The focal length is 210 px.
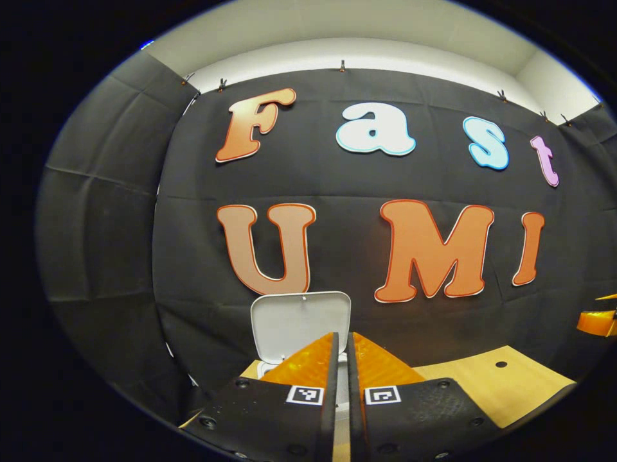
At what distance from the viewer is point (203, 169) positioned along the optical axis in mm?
665

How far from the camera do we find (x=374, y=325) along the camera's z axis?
54.4 centimetres

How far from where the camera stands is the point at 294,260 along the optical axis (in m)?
0.55

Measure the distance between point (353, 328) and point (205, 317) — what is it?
529 mm

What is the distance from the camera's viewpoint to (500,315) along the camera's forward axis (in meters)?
0.44

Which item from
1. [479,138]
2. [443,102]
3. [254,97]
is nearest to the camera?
[479,138]

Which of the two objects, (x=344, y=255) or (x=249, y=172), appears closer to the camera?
(x=344, y=255)

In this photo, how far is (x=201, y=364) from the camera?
613 mm

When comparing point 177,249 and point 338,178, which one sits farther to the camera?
point 177,249

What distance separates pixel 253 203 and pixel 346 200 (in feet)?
0.91

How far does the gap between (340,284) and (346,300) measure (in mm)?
146

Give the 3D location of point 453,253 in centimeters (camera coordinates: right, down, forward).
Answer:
(40.5, 7.1, 47.2)

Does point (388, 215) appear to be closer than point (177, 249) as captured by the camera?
Yes

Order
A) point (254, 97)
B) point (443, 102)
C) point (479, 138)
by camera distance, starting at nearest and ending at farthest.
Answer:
point (479, 138) < point (443, 102) < point (254, 97)

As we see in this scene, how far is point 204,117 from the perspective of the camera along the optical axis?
69.0cm

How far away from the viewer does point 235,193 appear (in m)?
0.62

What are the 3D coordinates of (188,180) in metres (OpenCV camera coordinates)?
(-0.459, -0.212, 0.662)

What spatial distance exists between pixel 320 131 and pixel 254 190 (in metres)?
0.29

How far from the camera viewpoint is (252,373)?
61.2 centimetres

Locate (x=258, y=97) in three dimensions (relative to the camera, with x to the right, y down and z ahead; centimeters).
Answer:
(-23.1, -61.0, 65.2)

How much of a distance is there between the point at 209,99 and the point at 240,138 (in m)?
0.42

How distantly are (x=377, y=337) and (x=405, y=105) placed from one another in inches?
35.29

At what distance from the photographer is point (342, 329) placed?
41.4cm
